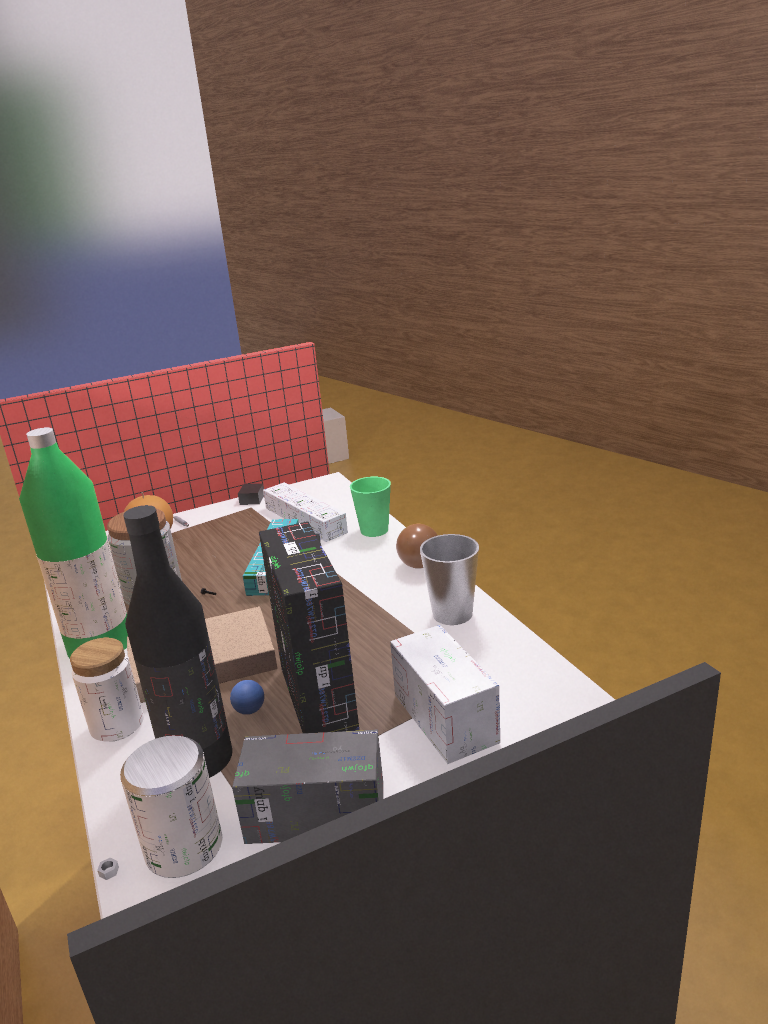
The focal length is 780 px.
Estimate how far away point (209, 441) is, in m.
1.531
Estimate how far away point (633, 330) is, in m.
3.452
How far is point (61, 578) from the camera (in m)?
0.987
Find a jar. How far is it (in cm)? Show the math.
Pixel: (106, 689)
Endpoints: (91, 640), (122, 738)
Apparent size = √((122 - 91)² + (738 - 640)²) = 103 px
Actual size ≈ 11.8 cm
Distance = focal length · actual size / apparent size = 780 · 11.8 / 103 = 89.4 cm
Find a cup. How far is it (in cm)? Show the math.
Pixel: (372, 505)
Endpoints: (370, 477), (370, 536)
Apparent size = 536 - 477 = 59 px
Actual size ≈ 10.1 cm
Distance = focal length · actual size / apparent size = 780 · 10.1 / 59 = 133.5 cm
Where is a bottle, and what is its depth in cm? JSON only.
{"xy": [71, 546], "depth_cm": 97.2}
